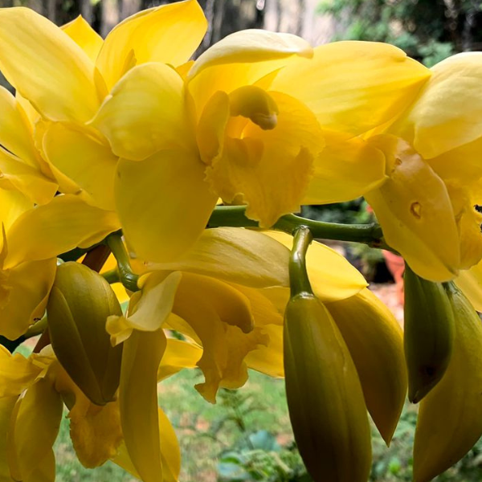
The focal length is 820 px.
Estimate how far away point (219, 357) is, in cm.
24.9
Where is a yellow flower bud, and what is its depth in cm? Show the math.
Location: (85, 330)
Edge pixels: (71, 263), (101, 404)
Span in the image = √((101 - 71)² + (404 - 263)²) = 144 px
True span ≈ 3.9 cm
Depth = focal length · true span / span in the image = 820 · 3.9 / 144 = 22.2 cm
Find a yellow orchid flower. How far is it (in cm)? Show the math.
Location: (239, 136)
Edge pixels: (119, 172), (427, 75)
Span in the image = √((427 - 119)² + (172 - 75)²) = 323 px
True span ≈ 8.7 cm
Depth = focal length · true span / span in the image = 820 · 8.7 / 323 = 22.1 cm
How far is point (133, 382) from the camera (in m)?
0.222
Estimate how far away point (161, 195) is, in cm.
21.9
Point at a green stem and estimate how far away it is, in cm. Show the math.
Location: (296, 222)
Edge pixels: (211, 214), (383, 238)
Span in the image = √((383 - 211)² + (238 - 214)²) = 174 px
True span ≈ 5.0 cm
Depth = focal length · true span / span in the image = 820 · 5.0 / 174 = 23.6 cm
